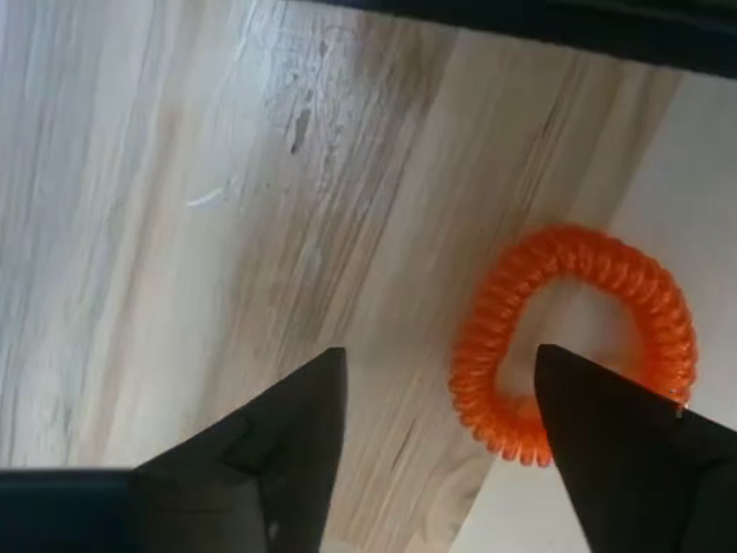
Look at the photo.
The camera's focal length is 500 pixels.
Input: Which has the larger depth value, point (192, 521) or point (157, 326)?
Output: Point (157, 326).
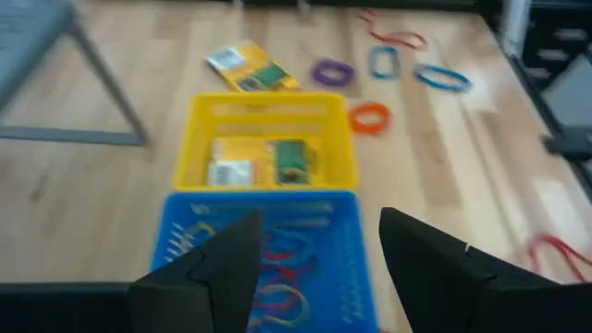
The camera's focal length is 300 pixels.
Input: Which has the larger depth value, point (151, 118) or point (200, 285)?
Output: Point (151, 118).
